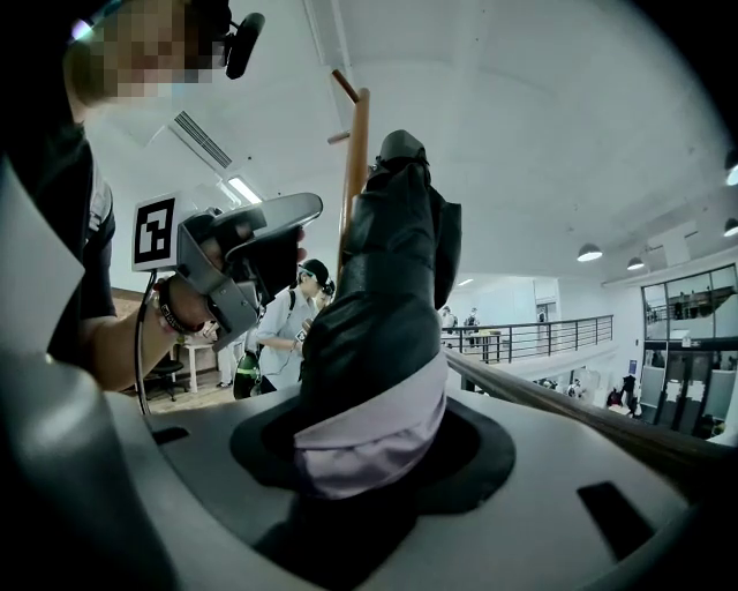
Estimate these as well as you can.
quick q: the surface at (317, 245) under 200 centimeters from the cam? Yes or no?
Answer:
no
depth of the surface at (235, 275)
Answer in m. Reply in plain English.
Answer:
The surface at (235, 275) lies at roughly 0.146 meters from the camera.
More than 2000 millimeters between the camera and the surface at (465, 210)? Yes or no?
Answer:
yes
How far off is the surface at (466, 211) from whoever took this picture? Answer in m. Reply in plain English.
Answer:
The estimated depth of the surface at (466, 211) from the camera is 3.194 meters.
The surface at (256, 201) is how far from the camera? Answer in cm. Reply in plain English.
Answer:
The depth of the surface at (256, 201) is 223.8 centimeters.
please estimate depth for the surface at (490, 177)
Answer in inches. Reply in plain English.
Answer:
The z-distance from the camera to the surface at (490, 177) is 91.1 inches.
